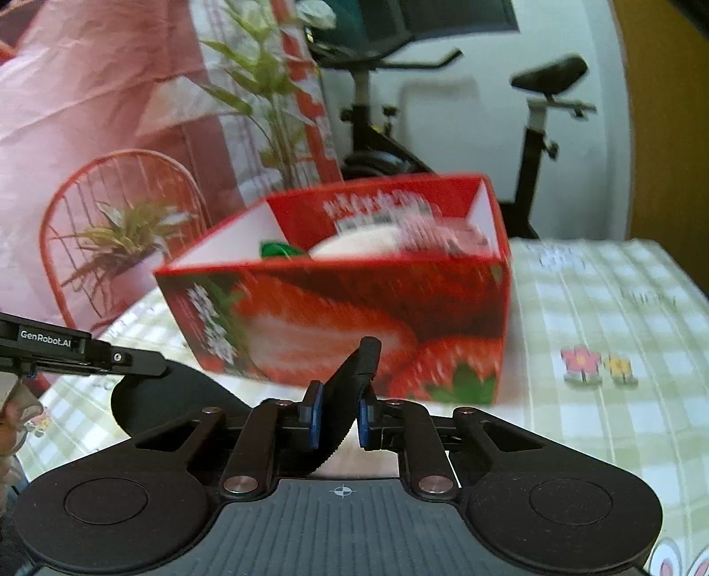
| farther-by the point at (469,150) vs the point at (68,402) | 74 cm |
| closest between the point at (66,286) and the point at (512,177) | The point at (66,286) |
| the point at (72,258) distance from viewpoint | 50 cm |
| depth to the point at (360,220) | 42 cm |
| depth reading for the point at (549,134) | 87 cm |
